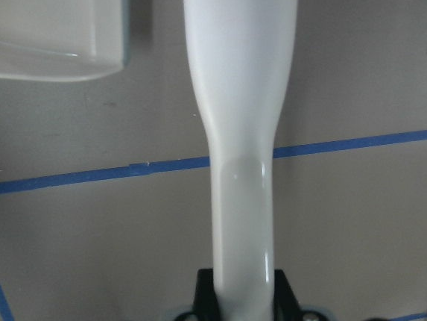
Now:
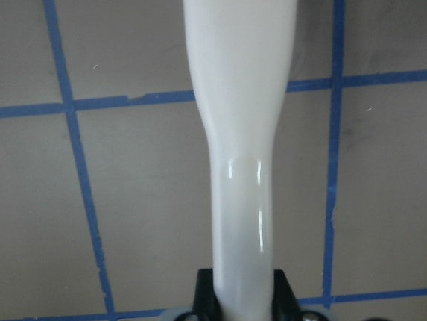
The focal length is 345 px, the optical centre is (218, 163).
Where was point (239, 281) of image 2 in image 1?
moved
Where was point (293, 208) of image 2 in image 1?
out of view
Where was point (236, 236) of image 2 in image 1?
moved
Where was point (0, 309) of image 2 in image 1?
[96, 154]
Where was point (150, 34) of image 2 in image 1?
out of view
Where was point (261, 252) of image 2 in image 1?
moved
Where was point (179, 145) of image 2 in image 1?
out of view
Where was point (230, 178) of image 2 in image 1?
moved
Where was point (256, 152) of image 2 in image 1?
moved
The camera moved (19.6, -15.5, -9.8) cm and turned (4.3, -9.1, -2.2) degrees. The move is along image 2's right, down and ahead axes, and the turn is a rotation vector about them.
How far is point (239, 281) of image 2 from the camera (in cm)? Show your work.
Match in image 1: it moved, so can't triangulate
Estimated depth ~ 12.2 cm
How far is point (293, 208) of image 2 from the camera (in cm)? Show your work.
Match in image 1: out of view, so can't triangulate
Estimated depth ~ 35.4 cm
